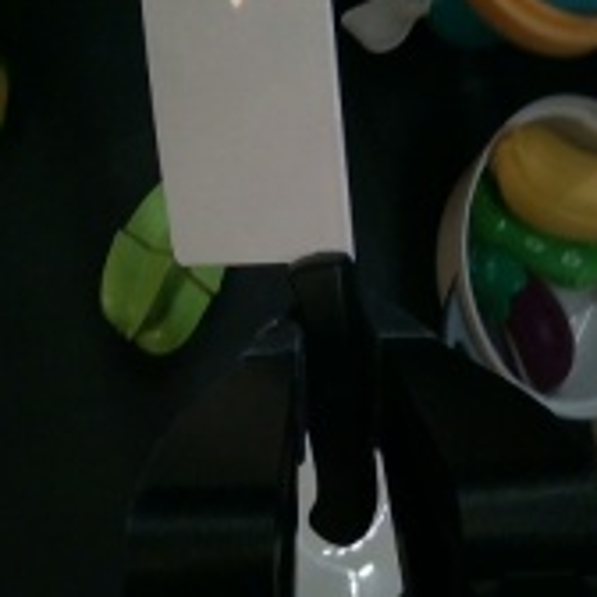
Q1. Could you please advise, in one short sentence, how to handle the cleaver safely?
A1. Please grip it firmly by its handle and keep the blade's edge away from people.

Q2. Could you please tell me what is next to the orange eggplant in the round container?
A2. The eggplant is purple, beside green and yellow toys.

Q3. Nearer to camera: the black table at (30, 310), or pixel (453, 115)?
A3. The black table at (30, 310), it seems.

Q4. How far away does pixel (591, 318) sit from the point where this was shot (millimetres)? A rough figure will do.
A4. Estimated at 317 millimeters.

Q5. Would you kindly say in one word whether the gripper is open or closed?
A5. Closed

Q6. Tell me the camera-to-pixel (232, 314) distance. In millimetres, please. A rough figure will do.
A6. It's 290 millimeters away.

